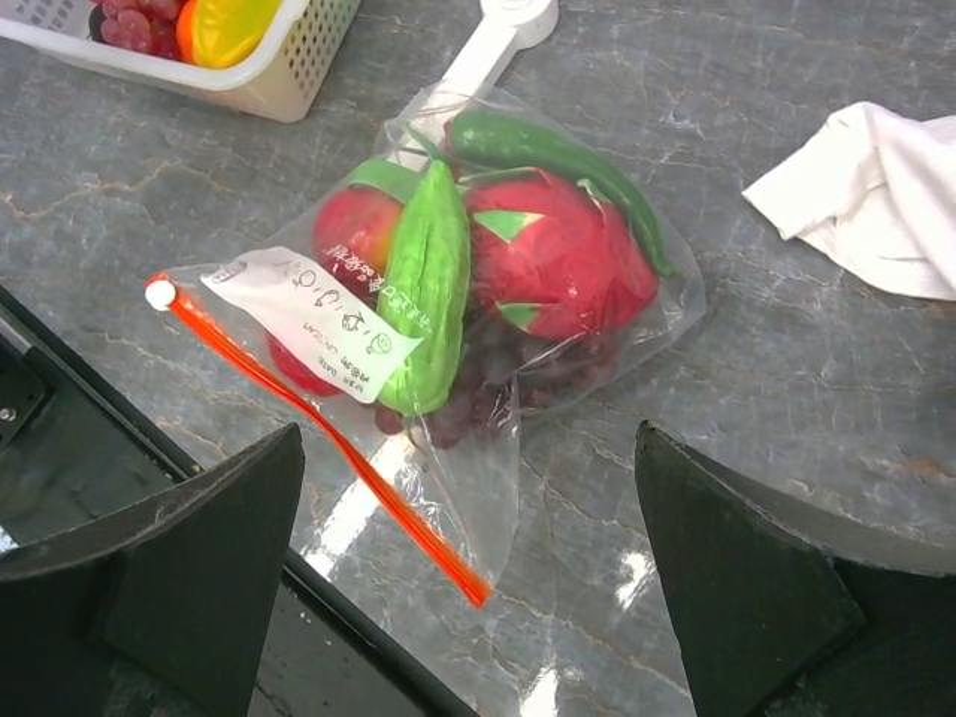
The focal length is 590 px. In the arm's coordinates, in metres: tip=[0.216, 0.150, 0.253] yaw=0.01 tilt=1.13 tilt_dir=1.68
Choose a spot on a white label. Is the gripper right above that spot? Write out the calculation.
White label: pixel (347, 344)
Spot straight below the gripper: (548, 484)
Error right in the image ≈ -0.087 m
Error up in the image ≈ 0.064 m
Image right, in the arm's axes = (cos(yaw), sin(yaw)) = (cos(0.01), sin(0.01)) = (1.000, 0.010)
Image up, in the arm's axes = (-sin(yaw), cos(yaw)) = (-0.010, 1.000)
Move = error right · image right + error up · image up = -0.087 · (1.000, 0.010) + 0.064 · (-0.010, 1.000) = (-0.088, 0.063) m
New position = tip + move = (0.216, 0.150) + (-0.088, 0.063) = (0.128, 0.213) m
Distance to move = √((-0.088)² + 0.063²) = 0.108 m
Lined up (within 0.02 m)? 0.108 ≥ 0.02, so no
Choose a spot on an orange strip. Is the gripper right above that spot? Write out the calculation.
Orange strip: pixel (187, 309)
Spot straight below the gripper: (548, 484)
Error right in the image ≈ -0.194 m
Error up in the image ≈ 0.095 m
Image right, in the arm's axes = (cos(yaw), sin(yaw)) = (cos(0.01), sin(0.01)) = (1.000, 0.010)
Image up, in the arm's axes = (-sin(yaw), cos(yaw)) = (-0.010, 1.000)
Move = error right · image right + error up · image up = -0.194 · (1.000, 0.010) + 0.095 · (-0.010, 1.000) = (-0.195, 0.093) m
New position = tip + move = (0.216, 0.150) + (-0.195, 0.093) = (0.021, 0.243) m
Distance to move = √((-0.195)² + 0.093²) = 0.216 m
Lined up (within 0.02 m)? 0.216 ≥ 0.02, so no
